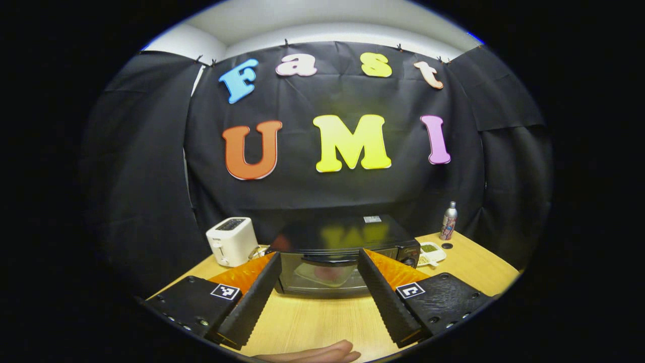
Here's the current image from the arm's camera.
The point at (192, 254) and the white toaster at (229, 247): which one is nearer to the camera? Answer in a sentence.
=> For the point at (192, 254) versus the white toaster at (229, 247), closer to the camera is the white toaster at (229, 247).
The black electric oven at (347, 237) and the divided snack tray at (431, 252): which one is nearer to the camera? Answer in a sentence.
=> For the black electric oven at (347, 237) versus the divided snack tray at (431, 252), closer to the camera is the black electric oven.
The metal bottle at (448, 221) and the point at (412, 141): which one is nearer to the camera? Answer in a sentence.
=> For the metal bottle at (448, 221) versus the point at (412, 141), closer to the camera is the metal bottle at (448, 221).
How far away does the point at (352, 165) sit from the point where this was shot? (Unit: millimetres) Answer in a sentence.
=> The distance between the lens and the point at (352, 165) is 661 millimetres.
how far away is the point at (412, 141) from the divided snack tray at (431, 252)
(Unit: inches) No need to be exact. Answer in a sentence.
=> From the divided snack tray at (431, 252) to the point at (412, 141) it is 21 inches.
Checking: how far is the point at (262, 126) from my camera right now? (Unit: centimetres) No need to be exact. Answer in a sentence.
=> Measured from the camera, the point at (262, 126) is 65 centimetres away.
